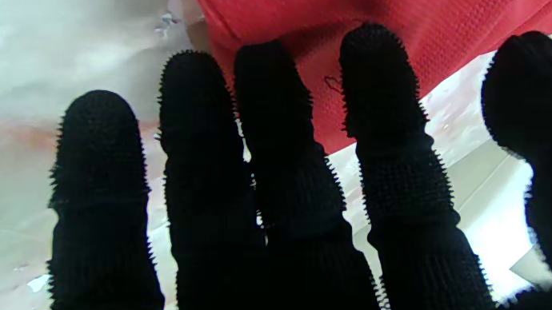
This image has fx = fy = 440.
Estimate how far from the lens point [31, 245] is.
Roughly 18.4 centimeters.

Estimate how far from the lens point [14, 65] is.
Roughly 11.5 centimeters.

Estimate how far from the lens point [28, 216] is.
Roughly 16.8 centimeters.

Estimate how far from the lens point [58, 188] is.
Roughly 10.2 centimeters.

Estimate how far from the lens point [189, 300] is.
Roughly 9.1 centimeters.

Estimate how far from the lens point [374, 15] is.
Roughly 12.9 centimeters.

